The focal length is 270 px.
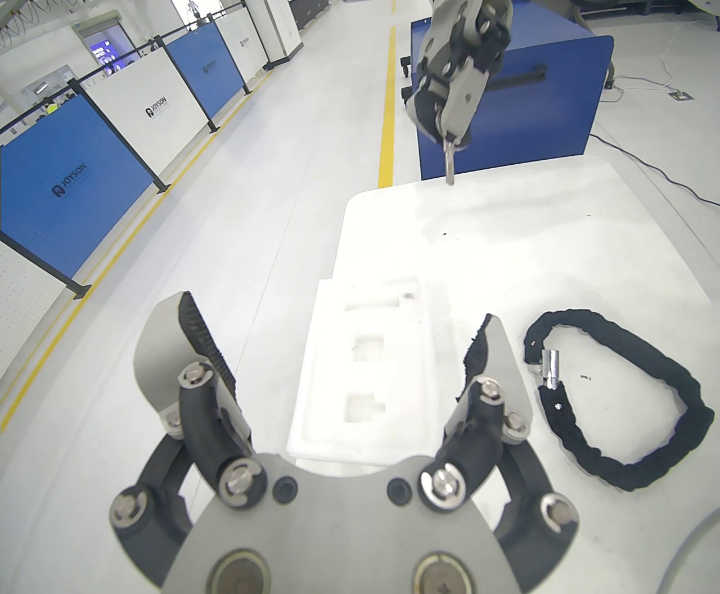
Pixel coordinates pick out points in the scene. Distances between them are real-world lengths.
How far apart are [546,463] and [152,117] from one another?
4249 millimetres

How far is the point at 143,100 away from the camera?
2.796 metres

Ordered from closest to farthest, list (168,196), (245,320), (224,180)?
(245,320) → (224,180) → (168,196)

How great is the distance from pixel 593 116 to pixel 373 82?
321.9 cm

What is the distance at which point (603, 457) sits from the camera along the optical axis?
26.7cm

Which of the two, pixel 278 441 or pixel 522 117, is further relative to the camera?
pixel 278 441

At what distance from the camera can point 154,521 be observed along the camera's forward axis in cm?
6.1

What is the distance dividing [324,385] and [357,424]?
0.076 meters

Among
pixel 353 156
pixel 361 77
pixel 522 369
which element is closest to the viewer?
pixel 522 369

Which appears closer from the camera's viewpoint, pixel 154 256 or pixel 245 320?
pixel 245 320

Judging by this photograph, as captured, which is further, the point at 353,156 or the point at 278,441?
the point at 353,156

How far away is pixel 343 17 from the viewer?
5.428 metres

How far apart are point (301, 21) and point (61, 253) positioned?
6.599m

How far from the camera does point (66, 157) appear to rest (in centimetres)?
215.6

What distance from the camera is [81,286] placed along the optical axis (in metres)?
2.250

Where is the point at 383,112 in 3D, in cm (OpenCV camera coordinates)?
(36.8, -177.2, 246.8)

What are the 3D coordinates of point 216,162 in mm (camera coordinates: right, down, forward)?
(-1458, -1584, 2993)

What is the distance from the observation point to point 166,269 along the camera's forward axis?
2003 millimetres

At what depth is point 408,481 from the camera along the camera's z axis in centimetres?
6.0

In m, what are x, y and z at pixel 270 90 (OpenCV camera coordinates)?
(-1.168, -3.337, 4.117)

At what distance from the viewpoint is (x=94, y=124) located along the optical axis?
234.6 cm

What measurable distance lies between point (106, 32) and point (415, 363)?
577.2 cm

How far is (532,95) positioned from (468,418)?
786mm
